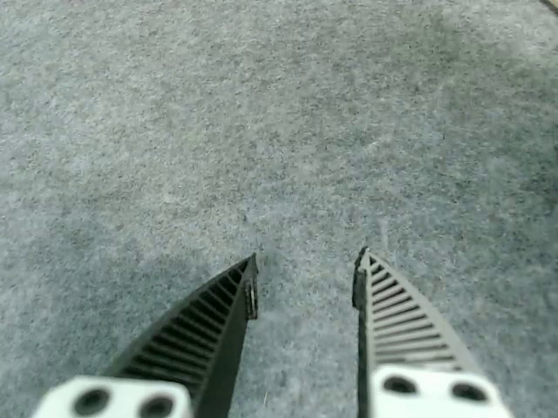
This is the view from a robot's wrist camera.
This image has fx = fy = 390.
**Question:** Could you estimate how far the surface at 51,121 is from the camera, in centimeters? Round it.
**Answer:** Roughly 25 centimeters.

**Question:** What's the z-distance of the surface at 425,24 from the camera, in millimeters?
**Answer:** Around 239 millimeters.

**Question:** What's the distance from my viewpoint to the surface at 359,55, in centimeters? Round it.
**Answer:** It's 23 centimeters away.

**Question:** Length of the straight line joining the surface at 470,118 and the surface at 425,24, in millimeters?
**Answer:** Roughly 76 millimeters in a straight line.

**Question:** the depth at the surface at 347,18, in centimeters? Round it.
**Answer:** Maybe 25 centimeters.

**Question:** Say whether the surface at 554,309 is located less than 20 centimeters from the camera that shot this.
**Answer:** Yes.

